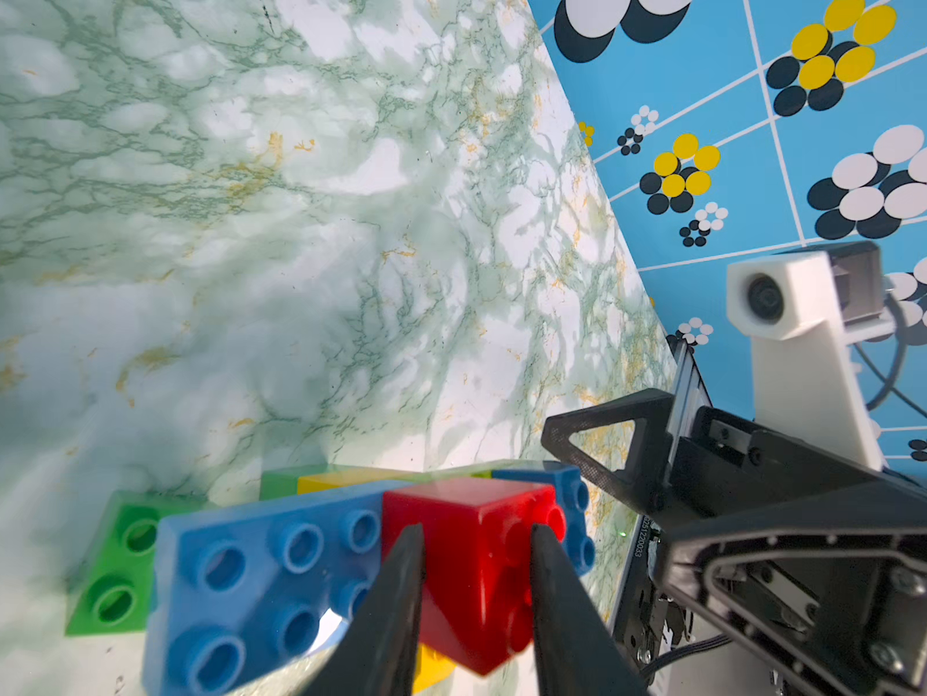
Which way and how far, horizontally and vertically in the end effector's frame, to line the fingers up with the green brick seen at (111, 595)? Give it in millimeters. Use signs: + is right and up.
(-102, -27)

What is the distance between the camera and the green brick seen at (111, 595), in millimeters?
112

